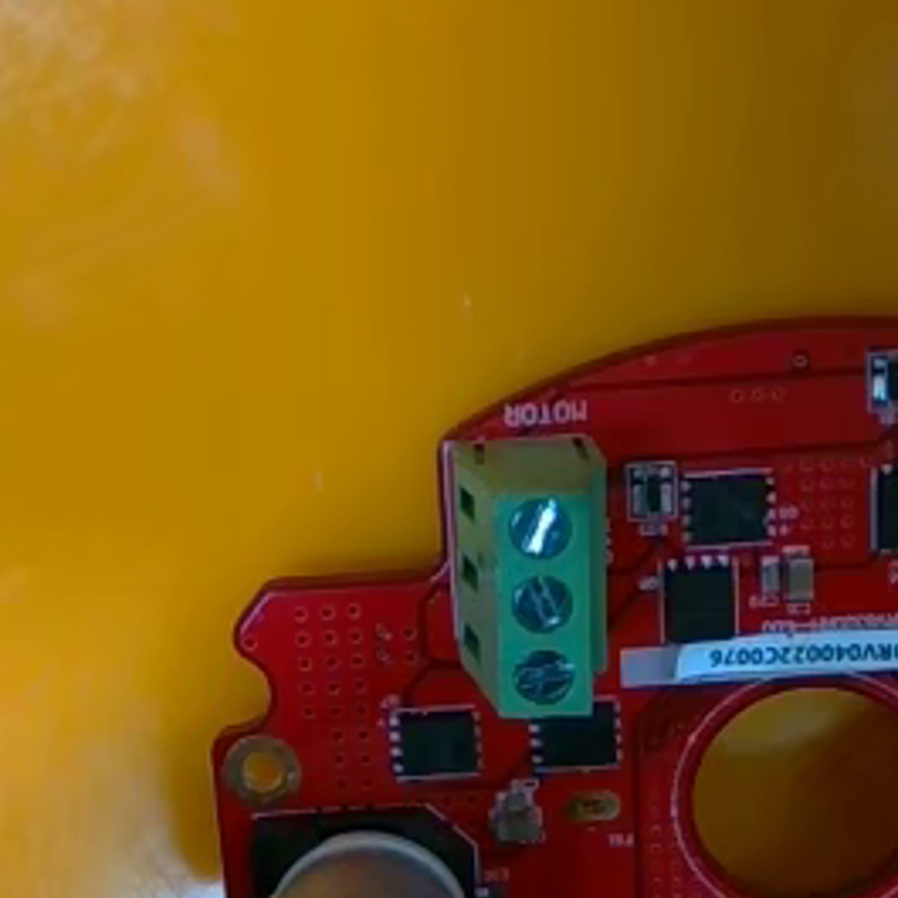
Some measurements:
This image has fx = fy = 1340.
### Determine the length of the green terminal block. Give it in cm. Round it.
approximately 2cm

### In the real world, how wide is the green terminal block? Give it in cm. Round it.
approximately 1cm

